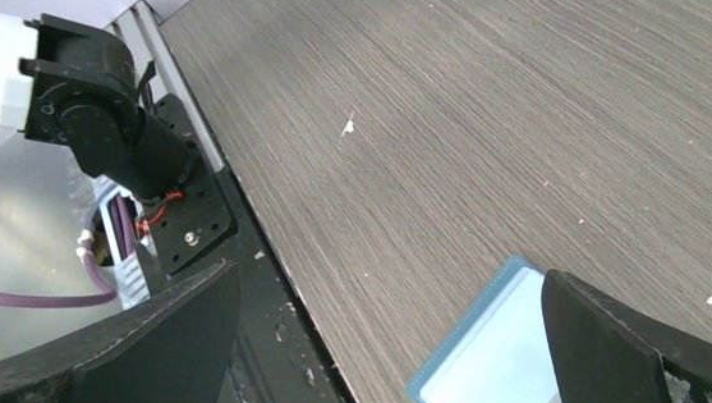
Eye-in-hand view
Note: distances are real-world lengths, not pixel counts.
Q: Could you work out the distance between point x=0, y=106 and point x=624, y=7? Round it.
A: 17 inches
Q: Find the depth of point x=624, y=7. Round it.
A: 15 inches
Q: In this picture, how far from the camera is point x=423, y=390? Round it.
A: 12 inches
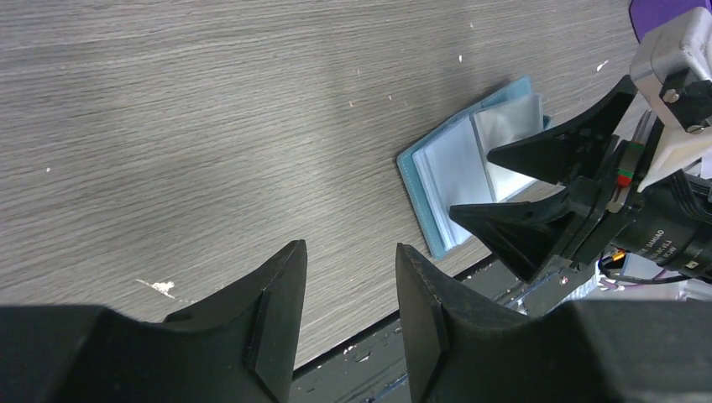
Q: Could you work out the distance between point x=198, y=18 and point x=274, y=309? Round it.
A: 7 inches
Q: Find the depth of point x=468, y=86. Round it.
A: 12 inches
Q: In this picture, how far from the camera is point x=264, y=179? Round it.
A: 9 inches
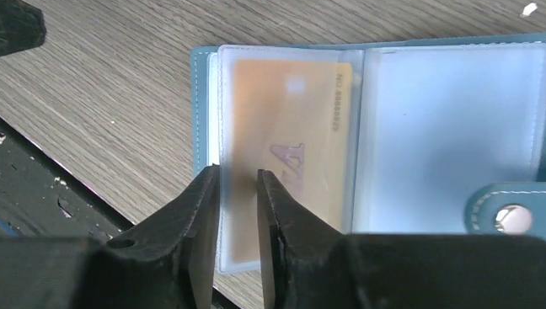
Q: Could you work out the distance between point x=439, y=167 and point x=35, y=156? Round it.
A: 9 inches
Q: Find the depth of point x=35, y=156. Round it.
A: 9 inches
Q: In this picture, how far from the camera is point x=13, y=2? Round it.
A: 4 inches
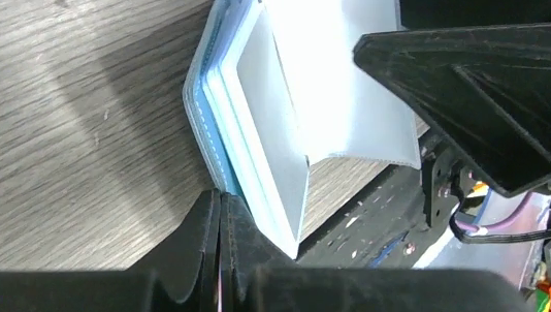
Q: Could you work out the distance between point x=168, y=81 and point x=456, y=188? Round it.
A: 12 inches
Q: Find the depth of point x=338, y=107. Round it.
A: 8 inches
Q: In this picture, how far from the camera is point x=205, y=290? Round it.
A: 3 inches
